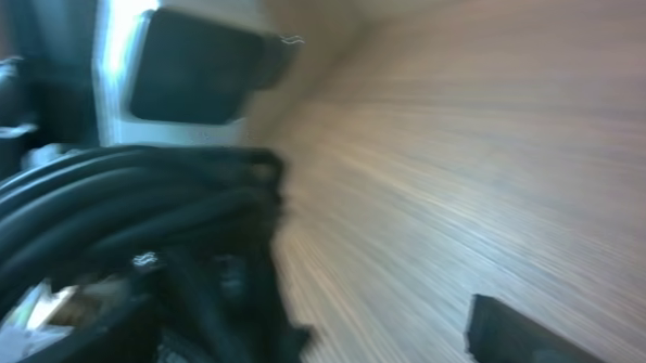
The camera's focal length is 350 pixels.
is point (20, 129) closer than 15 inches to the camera yep
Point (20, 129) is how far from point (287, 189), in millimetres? about 472 millimetres
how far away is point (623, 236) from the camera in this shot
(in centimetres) about 25 centimetres
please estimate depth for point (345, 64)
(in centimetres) about 84 centimetres
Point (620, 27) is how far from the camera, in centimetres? about 37 centimetres
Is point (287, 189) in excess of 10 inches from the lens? yep
